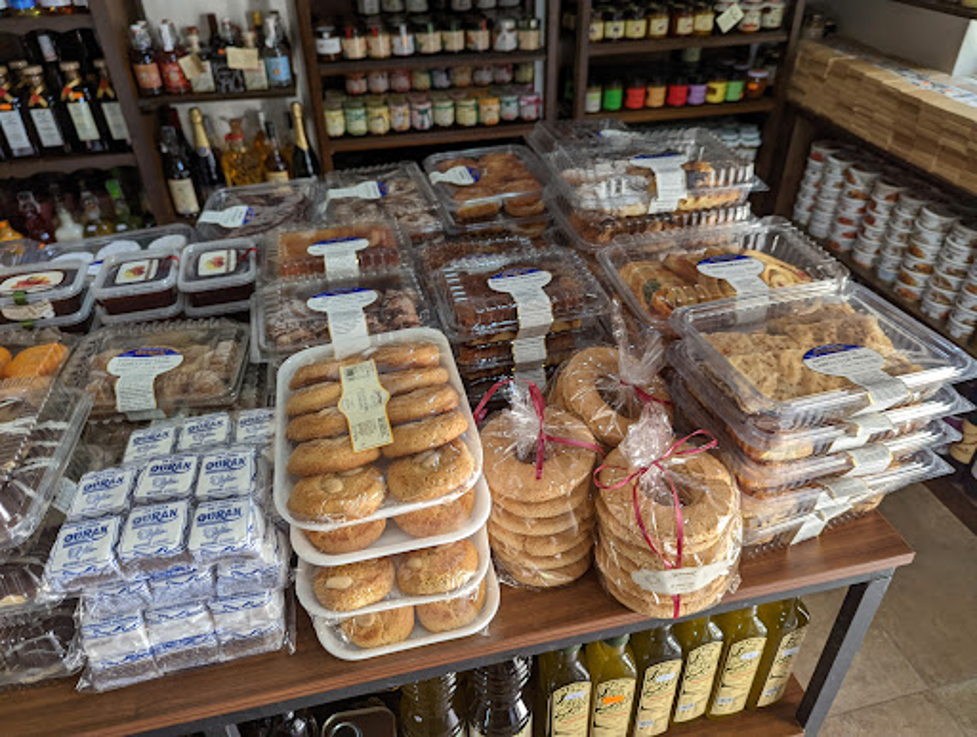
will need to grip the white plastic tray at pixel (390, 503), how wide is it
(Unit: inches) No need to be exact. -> 7
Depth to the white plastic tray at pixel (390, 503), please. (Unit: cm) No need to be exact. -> 85
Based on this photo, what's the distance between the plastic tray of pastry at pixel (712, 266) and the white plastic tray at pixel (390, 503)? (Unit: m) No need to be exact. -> 0.54
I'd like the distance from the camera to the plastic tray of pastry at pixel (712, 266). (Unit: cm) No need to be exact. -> 115
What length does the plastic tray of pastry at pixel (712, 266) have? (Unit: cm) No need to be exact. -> 30
